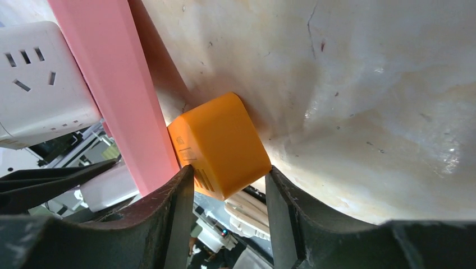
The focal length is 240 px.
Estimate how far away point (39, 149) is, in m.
0.427
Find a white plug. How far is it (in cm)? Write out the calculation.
Location: (48, 109)
Endpoints: (32, 23), (51, 138)
Apparent size = sqrt((51 - 32)**2 + (138 - 23)**2) = 117 px
Actual size ~ 6.7 cm
Distance from the camera = focal length * actual size / apparent size = 240 * 6.7 / 117 = 13.7 cm
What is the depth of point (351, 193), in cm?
12.9
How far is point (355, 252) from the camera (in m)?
0.045
